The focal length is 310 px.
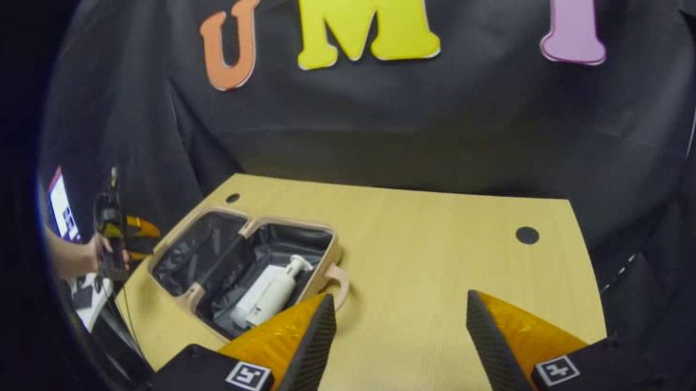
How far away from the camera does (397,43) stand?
0.590 meters

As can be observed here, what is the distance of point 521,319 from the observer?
0.336ft

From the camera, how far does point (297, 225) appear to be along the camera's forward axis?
23.56 inches

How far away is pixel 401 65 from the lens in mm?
616

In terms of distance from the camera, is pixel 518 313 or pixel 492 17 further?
pixel 492 17

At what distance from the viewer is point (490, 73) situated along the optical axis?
1.824 feet

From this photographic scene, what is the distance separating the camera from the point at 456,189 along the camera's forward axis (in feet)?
2.499

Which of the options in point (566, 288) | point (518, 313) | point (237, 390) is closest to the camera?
point (237, 390)

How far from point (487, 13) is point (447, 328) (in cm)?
66.6

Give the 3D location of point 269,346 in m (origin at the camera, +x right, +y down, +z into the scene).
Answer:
(-0.031, 0.062, 0.100)

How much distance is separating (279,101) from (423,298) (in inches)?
25.28

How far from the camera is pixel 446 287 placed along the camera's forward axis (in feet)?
1.675

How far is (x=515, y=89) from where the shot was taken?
55.5 centimetres

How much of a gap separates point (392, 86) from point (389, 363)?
0.619 m

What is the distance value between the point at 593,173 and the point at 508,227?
285 mm

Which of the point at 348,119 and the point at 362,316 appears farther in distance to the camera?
the point at 348,119

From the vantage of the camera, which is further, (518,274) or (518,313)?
(518,274)

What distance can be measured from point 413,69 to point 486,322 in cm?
63.1

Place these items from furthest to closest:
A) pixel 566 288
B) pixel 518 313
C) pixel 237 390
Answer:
pixel 566 288 → pixel 518 313 → pixel 237 390

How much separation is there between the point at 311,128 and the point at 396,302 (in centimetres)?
53.4

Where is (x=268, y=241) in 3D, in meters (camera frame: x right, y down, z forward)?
(-0.171, 0.110, 0.644)

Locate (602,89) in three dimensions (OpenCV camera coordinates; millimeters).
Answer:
(535, -268, 466)

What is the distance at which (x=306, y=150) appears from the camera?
846 millimetres
